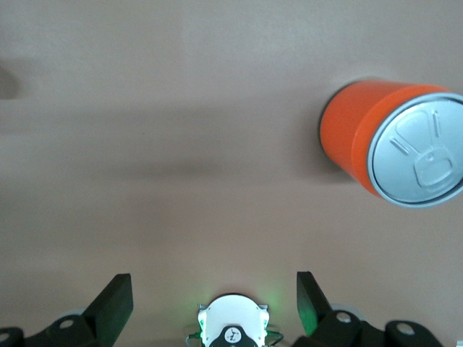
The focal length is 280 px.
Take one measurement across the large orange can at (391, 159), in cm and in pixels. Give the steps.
True size ≈ 18.5 cm
Edges: (391, 82), (391, 202)
Apparent size = 202 − 82 = 120 px
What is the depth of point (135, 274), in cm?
71.4
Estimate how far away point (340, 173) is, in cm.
61.3
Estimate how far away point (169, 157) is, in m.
0.601
